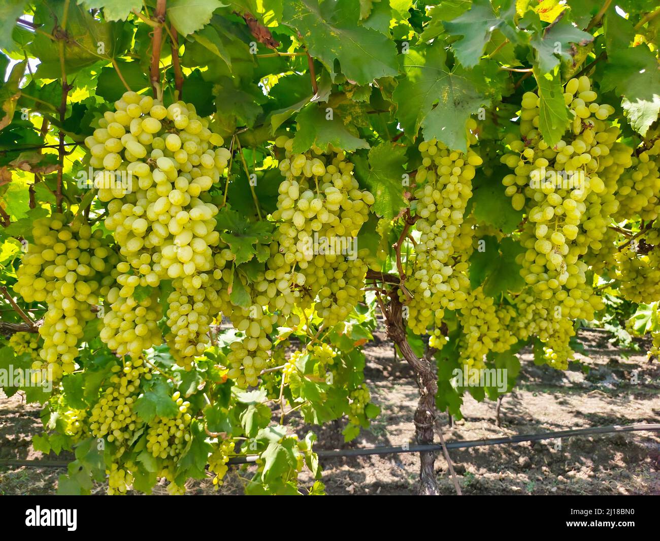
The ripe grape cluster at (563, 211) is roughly 0.107 meters across.
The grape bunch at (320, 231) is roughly 0.092 meters across.
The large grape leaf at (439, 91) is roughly 0.116 meters across.
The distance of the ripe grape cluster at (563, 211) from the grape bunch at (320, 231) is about 0.249 meters.
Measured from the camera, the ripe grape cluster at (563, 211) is 0.601 meters away.
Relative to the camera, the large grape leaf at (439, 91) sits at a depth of 0.608 meters.
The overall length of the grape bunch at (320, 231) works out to 0.190 meters.
